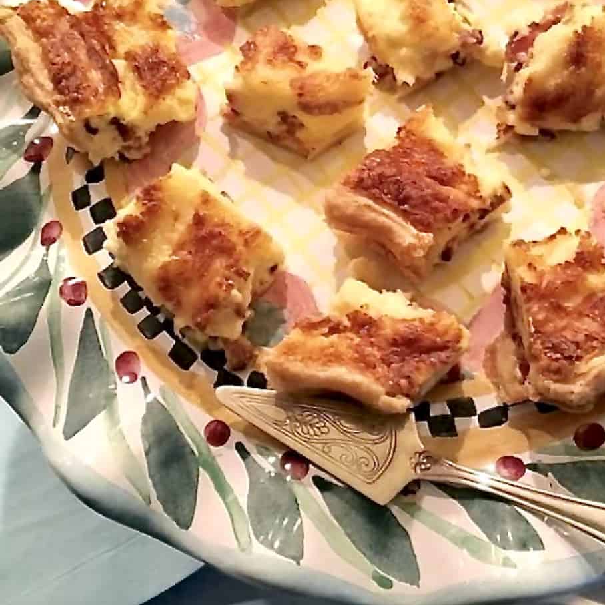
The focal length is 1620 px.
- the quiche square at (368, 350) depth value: 0.46 m
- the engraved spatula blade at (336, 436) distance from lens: 0.46 m
